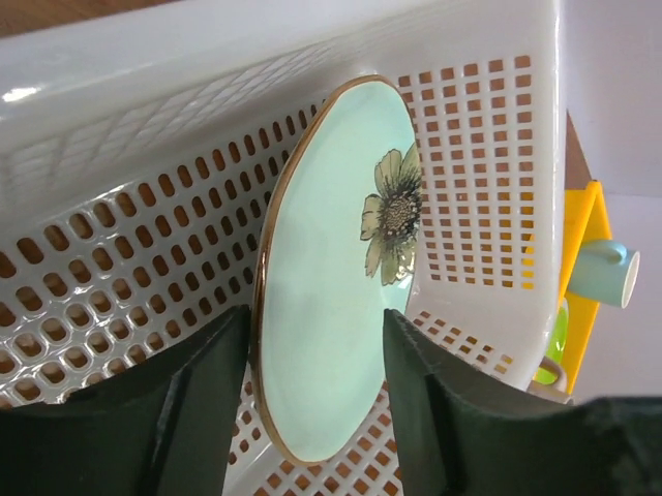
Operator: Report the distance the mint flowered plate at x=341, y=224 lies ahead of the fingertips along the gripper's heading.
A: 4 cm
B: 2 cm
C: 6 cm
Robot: C: 6 cm
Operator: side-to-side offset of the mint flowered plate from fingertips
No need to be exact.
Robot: 1 cm right
